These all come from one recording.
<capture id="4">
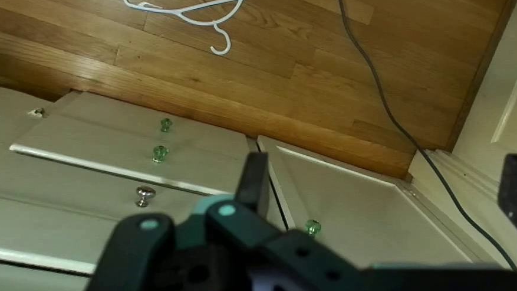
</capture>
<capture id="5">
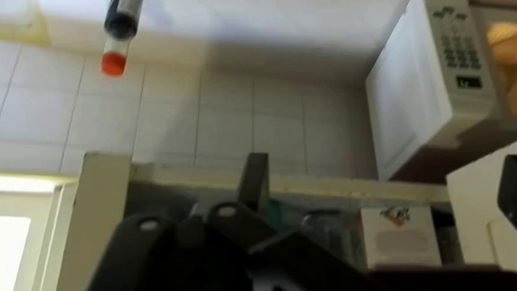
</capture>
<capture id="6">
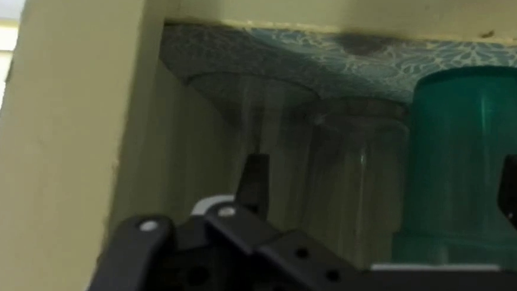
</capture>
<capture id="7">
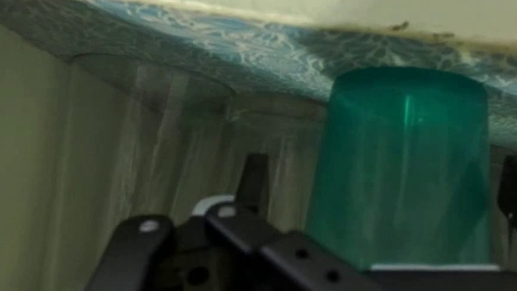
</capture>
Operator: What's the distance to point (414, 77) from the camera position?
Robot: 0.15 m
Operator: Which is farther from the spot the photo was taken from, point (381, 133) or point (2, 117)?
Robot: point (2, 117)
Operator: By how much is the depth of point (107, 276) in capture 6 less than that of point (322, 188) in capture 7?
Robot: 0.07 m
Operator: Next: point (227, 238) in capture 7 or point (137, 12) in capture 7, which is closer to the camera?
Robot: point (227, 238) in capture 7
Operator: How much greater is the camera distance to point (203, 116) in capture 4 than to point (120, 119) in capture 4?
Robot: 0.23 m
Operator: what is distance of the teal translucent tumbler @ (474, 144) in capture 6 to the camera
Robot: 0.19 m
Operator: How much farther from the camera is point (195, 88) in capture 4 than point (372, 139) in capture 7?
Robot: 1.13 m
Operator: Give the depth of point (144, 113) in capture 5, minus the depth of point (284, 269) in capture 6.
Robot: 0.76 m
